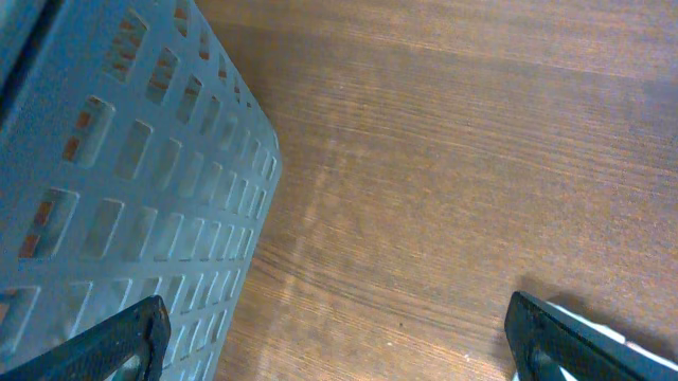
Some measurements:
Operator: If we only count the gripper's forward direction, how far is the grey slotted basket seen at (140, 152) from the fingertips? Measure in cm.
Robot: Around 7.8 cm forward.
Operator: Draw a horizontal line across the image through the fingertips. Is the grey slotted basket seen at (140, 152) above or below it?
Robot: The grey slotted basket seen at (140, 152) appears above the fingertips in the image.
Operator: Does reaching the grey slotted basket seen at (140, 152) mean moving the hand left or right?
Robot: Left, I think.
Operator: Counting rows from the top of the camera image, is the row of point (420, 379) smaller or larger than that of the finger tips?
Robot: The row number is larger for point (420, 379).
